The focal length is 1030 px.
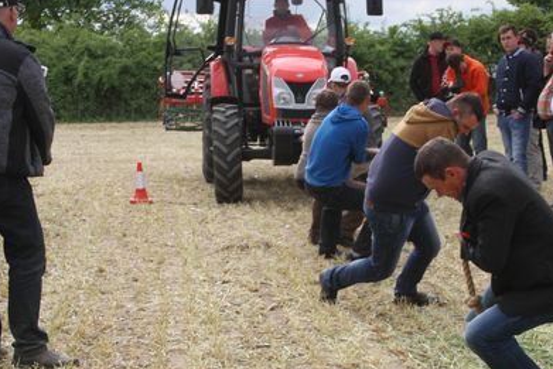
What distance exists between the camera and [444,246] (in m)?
9.64

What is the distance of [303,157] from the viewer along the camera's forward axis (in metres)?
9.00

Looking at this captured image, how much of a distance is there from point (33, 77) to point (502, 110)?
779cm

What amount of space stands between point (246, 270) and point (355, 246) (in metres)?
0.93

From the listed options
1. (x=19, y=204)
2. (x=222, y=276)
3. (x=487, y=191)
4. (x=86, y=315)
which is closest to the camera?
(x=487, y=191)

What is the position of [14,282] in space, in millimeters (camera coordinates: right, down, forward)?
(-1487, 557, 5884)

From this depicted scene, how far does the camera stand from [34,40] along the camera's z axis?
34.2 m

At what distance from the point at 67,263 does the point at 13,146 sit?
3.46 meters

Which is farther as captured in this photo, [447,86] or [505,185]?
[447,86]

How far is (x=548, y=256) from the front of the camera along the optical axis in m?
4.80

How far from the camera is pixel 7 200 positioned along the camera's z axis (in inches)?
226

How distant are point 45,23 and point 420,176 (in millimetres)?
44960

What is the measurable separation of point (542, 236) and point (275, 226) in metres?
6.12

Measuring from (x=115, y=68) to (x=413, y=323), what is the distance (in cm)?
2678

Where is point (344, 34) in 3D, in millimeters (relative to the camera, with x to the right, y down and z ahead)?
(861, -1891, 13103)

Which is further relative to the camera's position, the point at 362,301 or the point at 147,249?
the point at 147,249

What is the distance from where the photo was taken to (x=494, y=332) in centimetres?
486

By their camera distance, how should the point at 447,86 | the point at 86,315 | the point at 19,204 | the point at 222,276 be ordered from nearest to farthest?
the point at 19,204
the point at 86,315
the point at 222,276
the point at 447,86

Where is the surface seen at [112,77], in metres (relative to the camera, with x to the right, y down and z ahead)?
(-5.13, -3.35, 32.66)

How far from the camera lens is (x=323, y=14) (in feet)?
43.2

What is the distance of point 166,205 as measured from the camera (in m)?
12.7

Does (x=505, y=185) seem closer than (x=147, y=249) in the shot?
Yes

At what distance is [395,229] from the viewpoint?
22.9 ft
